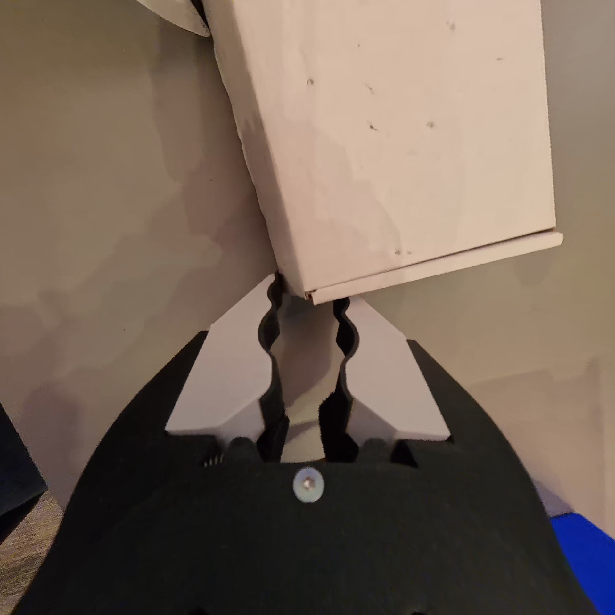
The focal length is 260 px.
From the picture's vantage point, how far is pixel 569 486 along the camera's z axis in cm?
19.1

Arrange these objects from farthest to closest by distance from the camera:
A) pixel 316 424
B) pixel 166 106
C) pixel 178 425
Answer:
pixel 316 424 > pixel 166 106 > pixel 178 425

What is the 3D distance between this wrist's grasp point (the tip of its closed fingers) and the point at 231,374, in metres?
0.086

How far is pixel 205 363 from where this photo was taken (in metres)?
0.081

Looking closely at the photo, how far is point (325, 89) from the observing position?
0.091 meters

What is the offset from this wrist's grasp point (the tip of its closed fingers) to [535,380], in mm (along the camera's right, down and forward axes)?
(154, 65, 23)

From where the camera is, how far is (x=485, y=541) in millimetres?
43

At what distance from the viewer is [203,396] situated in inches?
2.80

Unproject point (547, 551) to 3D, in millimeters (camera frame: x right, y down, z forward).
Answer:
(42, 42, 45)

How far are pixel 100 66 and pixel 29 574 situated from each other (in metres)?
1.629

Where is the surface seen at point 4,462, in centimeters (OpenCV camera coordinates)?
(-21.5, 11.0, 18.3)

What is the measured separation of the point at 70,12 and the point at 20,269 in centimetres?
13.2

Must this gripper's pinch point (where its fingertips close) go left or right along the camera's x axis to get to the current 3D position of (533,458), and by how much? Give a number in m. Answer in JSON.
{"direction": "right", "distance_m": 0.161}

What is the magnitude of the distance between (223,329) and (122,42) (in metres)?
0.157

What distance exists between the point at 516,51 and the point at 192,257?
0.541 ft

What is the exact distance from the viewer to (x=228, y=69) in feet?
0.371

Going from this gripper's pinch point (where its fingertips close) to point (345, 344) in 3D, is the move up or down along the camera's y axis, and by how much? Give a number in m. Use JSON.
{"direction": "down", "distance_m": 0.030}

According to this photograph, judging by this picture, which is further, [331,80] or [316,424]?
[316,424]

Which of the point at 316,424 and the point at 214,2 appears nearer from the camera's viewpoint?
the point at 214,2

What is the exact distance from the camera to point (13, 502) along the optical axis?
214 mm

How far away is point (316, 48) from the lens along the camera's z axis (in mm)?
88

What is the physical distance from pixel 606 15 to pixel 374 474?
10.18 inches

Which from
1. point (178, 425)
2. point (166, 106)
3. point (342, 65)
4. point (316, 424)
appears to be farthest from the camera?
point (316, 424)

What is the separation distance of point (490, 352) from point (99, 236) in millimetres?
248

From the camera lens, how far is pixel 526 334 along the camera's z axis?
6.67 inches

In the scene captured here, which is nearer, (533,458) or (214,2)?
(214,2)

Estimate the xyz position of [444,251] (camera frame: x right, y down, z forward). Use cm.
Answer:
(5.5, -2.2, 10.4)
